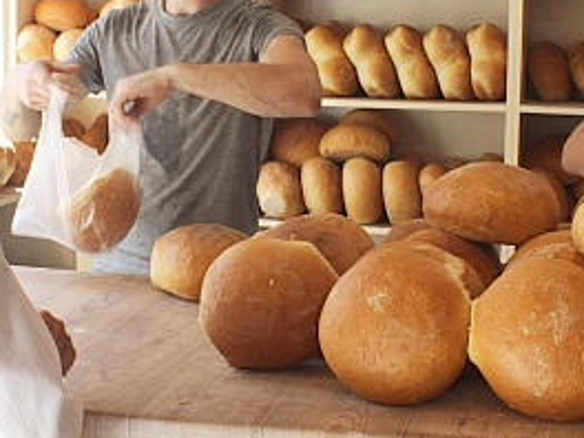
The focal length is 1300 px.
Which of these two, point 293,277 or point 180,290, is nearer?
point 293,277

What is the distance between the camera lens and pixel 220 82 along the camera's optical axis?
2.31 m

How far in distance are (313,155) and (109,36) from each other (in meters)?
1.32

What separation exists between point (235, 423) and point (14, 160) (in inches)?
113

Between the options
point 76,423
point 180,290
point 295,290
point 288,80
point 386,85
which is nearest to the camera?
point 76,423

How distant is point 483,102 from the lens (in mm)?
3772

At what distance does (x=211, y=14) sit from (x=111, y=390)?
1.31 meters

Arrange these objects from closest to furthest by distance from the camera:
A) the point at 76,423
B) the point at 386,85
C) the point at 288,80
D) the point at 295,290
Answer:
the point at 76,423 < the point at 295,290 < the point at 288,80 < the point at 386,85

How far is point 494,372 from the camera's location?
133 centimetres

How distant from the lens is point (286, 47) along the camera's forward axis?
8.16 feet

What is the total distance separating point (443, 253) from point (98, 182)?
0.77 metres

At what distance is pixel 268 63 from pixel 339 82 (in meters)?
1.38

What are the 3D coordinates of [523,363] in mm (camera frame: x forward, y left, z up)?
(1293, -230, -144)

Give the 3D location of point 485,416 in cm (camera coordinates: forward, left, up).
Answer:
(135, -20, -21)

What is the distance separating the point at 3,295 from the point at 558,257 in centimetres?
60

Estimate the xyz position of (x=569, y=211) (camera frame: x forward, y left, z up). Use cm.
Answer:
(379, -82, 2)

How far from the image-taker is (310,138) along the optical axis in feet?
13.0

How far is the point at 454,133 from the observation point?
407cm

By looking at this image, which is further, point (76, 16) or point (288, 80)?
point (76, 16)

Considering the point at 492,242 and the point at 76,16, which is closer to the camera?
the point at 492,242

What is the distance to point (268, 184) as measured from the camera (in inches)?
153

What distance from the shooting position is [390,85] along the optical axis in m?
3.81

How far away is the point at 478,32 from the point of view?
12.3 feet
